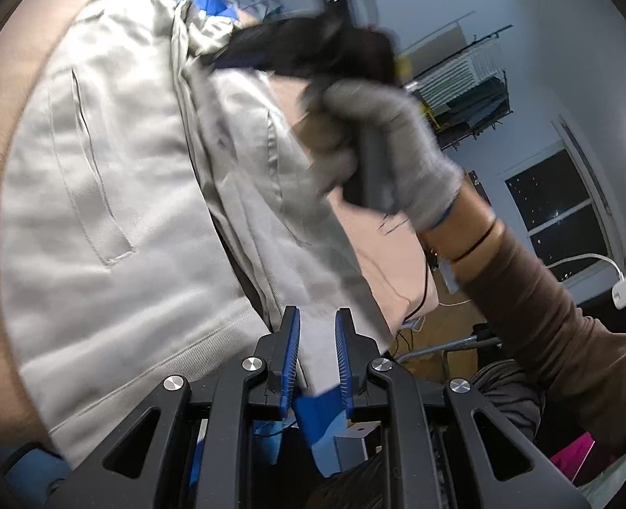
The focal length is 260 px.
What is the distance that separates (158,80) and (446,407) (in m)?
0.332

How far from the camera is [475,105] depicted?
5.397 ft

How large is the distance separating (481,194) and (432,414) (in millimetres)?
2195

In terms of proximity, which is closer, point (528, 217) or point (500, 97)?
point (500, 97)

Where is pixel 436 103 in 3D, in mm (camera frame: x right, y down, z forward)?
(1072, -1310, 1800)

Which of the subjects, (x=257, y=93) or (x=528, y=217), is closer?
(x=257, y=93)

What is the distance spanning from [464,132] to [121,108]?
101.99 inches

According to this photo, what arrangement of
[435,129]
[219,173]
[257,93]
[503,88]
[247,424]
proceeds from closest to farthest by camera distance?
[247,424]
[219,173]
[257,93]
[503,88]
[435,129]

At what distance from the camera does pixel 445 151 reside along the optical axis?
269.5cm

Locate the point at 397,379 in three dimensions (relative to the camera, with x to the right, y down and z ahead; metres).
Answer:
(0.030, 0.045, 0.082)

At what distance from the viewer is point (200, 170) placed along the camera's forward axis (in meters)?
0.184

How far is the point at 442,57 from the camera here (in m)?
1.612

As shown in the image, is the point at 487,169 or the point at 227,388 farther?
the point at 487,169

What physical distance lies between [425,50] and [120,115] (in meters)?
2.428

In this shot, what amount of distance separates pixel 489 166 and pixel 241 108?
3.273 meters

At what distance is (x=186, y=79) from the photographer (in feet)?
0.667

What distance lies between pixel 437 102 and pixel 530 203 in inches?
72.84

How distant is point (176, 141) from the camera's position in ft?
0.573

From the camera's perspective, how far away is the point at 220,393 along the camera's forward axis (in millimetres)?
64

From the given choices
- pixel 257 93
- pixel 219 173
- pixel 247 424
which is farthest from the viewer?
pixel 257 93

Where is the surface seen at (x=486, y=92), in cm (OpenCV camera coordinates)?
(149.7, -140.1, 154.4)

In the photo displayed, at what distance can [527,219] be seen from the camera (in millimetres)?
2407

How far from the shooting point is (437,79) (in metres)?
1.526
